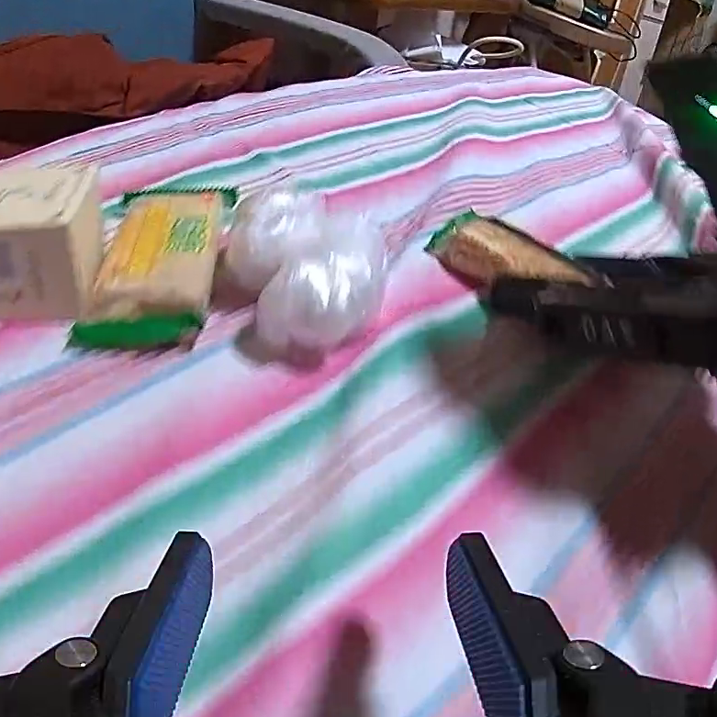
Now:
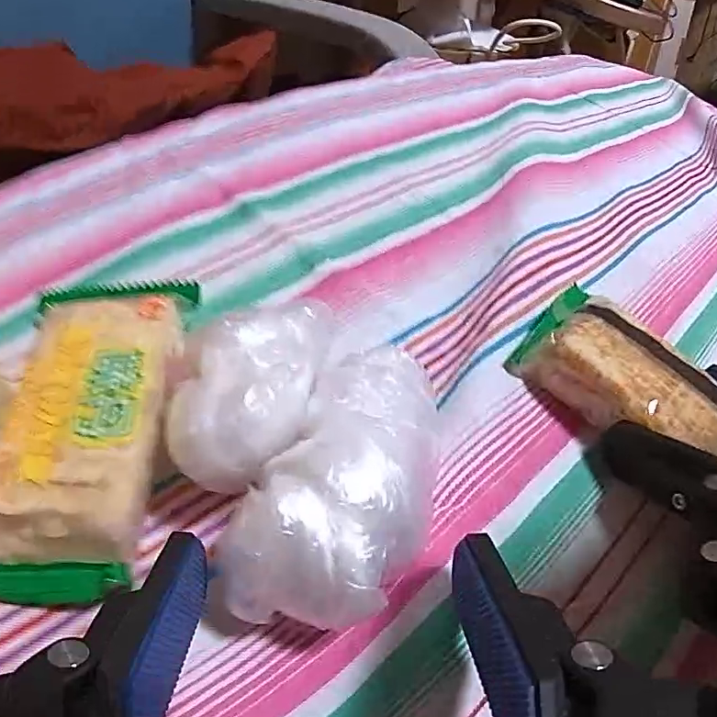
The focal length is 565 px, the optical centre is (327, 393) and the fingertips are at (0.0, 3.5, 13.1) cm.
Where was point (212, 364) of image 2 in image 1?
[256, 211]
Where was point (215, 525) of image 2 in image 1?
[251, 308]
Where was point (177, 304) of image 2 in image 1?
[222, 201]
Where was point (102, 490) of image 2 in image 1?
[185, 276]
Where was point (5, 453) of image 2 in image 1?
[116, 264]
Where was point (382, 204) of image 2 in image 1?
[358, 159]
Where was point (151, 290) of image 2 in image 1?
[205, 191]
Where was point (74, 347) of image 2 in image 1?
[158, 214]
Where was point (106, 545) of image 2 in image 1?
[188, 305]
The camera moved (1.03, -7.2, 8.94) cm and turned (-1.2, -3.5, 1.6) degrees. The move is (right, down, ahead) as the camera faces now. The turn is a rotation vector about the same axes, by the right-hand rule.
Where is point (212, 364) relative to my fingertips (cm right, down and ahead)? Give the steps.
In image 1: (256, 211)
Lens distortion: too large to triangulate
Depth ≈ 13.0 cm
Right of the camera = (x − centre x) × depth ÷ focal length = (212 − 327) × 13.0 ÷ 565 = -2.6 cm
Down from the camera = (y − centre y) × depth ÷ focal length = (364 − 393) × 13.0 ÷ 565 = -0.7 cm
From the fingertips = (right, down, depth) − fingertips = (-2.6, -0.7, 13.0) − (0.0, 3.5, 13.1) = (-2.6, -4.2, -0.1) cm
Would the fingertips close on that exact spot? no
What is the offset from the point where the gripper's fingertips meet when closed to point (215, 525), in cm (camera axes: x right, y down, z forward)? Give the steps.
In image 1: (251, 308)
Lens distortion: small
Without the rotation = (251, 308) rotated by (1.2, 3.5, -1.6) degrees = (283, 298)
Shift in y = 298 − 525 = -227 px
Pixels from centre = 298 − 393 = -95 px
Depth = (focal length × move down − pixels from centre × move ahead) ÷ shift = (565 × (-7.2) − (-95) × 8.94) ÷ (-227) = (-4068 − (-849.3)) ÷ (-227) = -3218.7 ÷ (-227) = 14.2 cm
Right of the camera = (x − centre x) × depth ÷ focal length = (215 − 327) × 14.2 ÷ 565 = -2.8 cm
Down from the camera = (y − centre y) × depth ÷ focal length = (525 − 393) × 14.2 ÷ 565 = 3.3 cm
From the fingertips = (right, down, depth) − fingertips = (-2.8, 3.3, 14.2) − (0.0, 3.5, 13.1) = (-2.8, -0.2, 1.1) cm
Would the fingertips close on that exact spot? maybe
